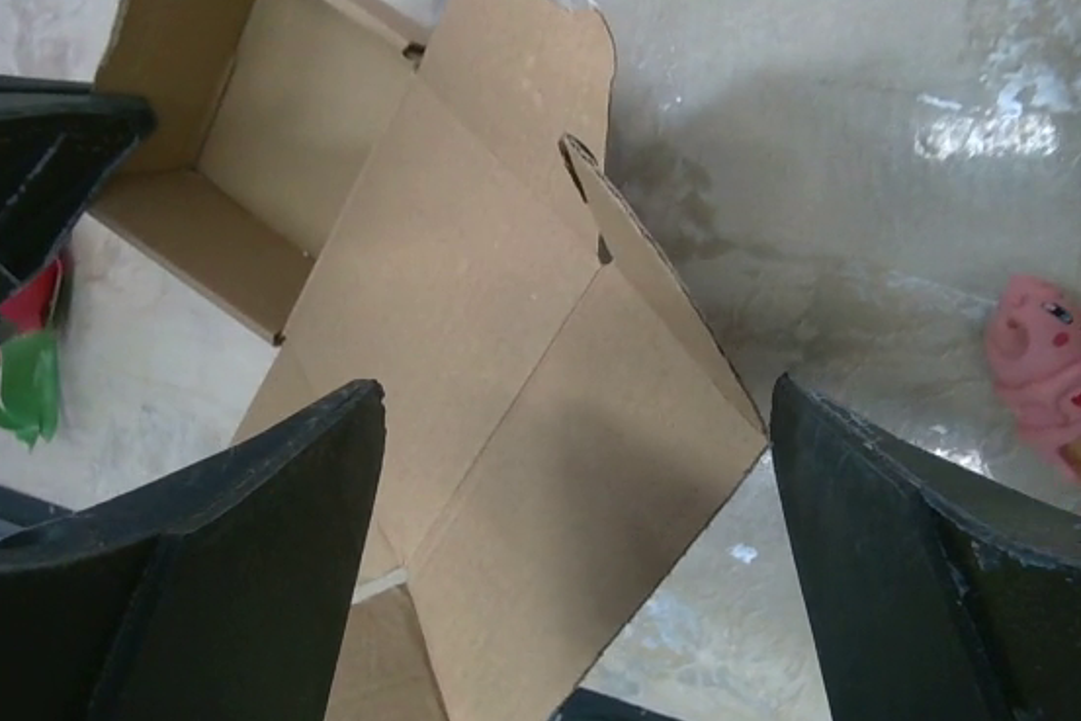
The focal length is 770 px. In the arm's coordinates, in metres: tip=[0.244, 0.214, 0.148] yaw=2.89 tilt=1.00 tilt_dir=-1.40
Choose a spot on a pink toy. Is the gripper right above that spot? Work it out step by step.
Pink toy: at (1070, 374)
Where the gripper would land: (605, 389)
Gap right in the picture ≈ 0.082 m
Gap up in the picture ≈ -0.001 m
Picture right, in the arm's axes = (cos(yaw), sin(yaw)) = (cos(2.89), sin(2.89)) = (-0.969, 0.249)
Picture up, in the arm's axes = (-sin(yaw), cos(yaw)) = (-0.249, -0.969)
Move = gap right * picture right + gap up * picture up = 0.082 * (-0.969, 0.249) + (-0.001) * (-0.249, -0.969) = (-0.079, 0.021) m
Goal = tip + move = (0.244, 0.214) + (-0.079, 0.021) = (0.165, 0.235) m
Distance to move = sqrt((-0.079)^2 + 0.021^2) = 0.082 m
Lined up (within 0.02 m)? 0.082 >= 0.02, so no
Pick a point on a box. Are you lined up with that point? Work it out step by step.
Box: at (389, 194)
Where the gripper would land: (605, 389)
Gap right in the picture ≈ -0.088 m
Gap up in the picture ≈ 0.049 m
Picture right, in the arm's axes = (cos(yaw), sin(yaw)) = (cos(2.89), sin(2.89)) = (-0.969, 0.249)
Picture up, in the arm's axes = (-sin(yaw), cos(yaw)) = (-0.249, -0.969)
Move = gap right * picture right + gap up * picture up = -0.088 * (-0.969, 0.249) + 0.049 * (-0.249, -0.969) = (0.073, -0.069) m
Goal = tip + move = (0.244, 0.214) + (0.073, -0.069) = (0.317, 0.145) m
Distance to move = sqrt(0.073^2 + (-0.069)^2) = 0.100 m
Lined up (within 0.02 m)? 0.100 >= 0.02, so no
